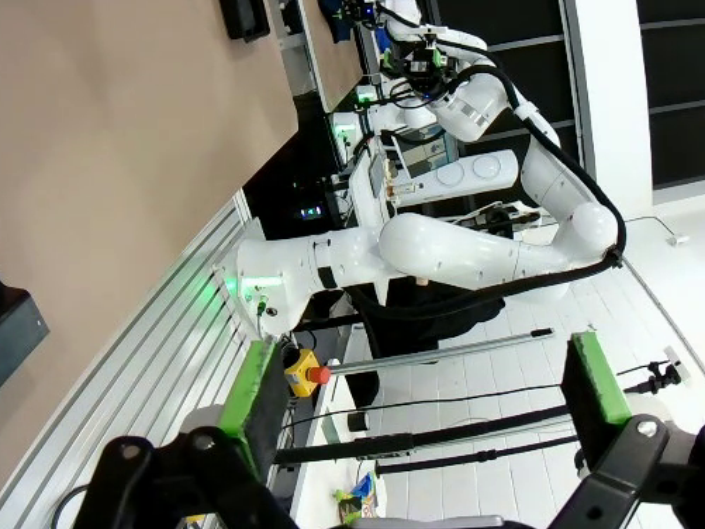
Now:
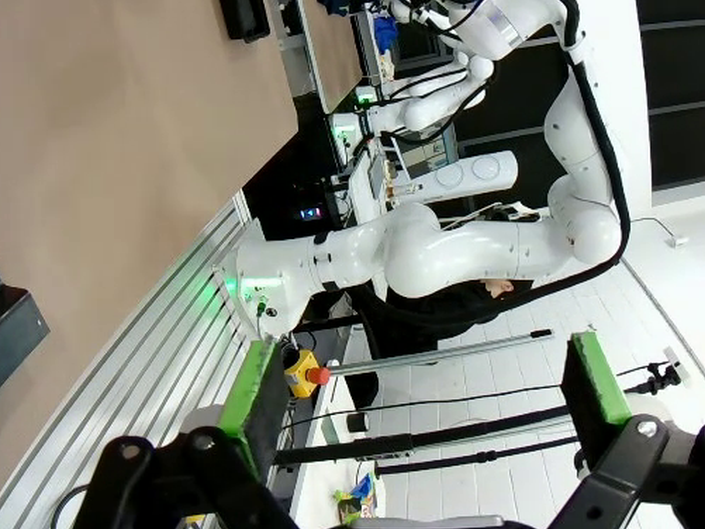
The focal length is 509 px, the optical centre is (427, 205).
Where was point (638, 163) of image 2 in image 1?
[638, 162]
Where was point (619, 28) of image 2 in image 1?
[620, 27]
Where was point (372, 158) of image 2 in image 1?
[372, 157]
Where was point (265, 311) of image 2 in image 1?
[265, 311]
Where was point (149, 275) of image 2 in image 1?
[149, 275]
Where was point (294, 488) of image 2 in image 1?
[295, 488]
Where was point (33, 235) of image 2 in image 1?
[32, 236]
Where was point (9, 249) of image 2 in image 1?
[8, 250]
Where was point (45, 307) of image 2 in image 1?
[45, 308]
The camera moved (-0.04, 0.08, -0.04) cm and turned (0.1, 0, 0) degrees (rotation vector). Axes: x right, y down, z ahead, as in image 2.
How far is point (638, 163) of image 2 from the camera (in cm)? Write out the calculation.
Match in image 1: (638, 162)
Lens distortion: too large to triangulate
Depth ≈ 477.0 cm
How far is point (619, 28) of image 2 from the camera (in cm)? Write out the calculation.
Match in image 1: (620, 27)
Lens distortion: too large to triangulate
Depth ≈ 434.4 cm
